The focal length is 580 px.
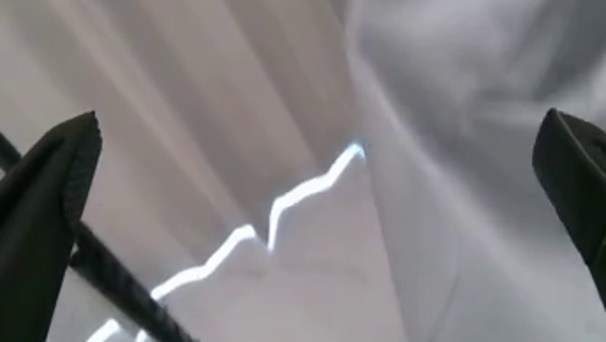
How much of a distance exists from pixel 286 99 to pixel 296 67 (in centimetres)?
8.3

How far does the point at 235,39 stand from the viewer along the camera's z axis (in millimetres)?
1262

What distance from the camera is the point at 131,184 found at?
1.32 meters

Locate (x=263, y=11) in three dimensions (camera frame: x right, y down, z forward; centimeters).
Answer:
(-9.1, -35.6, 125.8)

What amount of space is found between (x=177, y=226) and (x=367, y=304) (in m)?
0.51

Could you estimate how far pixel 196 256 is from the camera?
149.6cm

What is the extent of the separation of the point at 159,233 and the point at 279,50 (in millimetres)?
540

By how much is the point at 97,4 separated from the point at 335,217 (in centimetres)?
75.7

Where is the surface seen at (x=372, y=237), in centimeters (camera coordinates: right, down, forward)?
(16.1, 15.5, 137.1)

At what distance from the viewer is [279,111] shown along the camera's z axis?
55.31 inches

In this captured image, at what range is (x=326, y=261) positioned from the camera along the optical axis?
137.7cm

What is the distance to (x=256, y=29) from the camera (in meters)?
1.27

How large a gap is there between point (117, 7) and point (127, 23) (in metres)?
0.04

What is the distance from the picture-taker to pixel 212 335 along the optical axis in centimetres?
135.4

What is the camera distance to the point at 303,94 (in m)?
1.41

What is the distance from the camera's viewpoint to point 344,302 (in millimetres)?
1282

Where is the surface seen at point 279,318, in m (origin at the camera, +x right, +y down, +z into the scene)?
(-0.057, 0.335, 1.317)

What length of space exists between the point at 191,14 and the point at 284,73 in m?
0.28
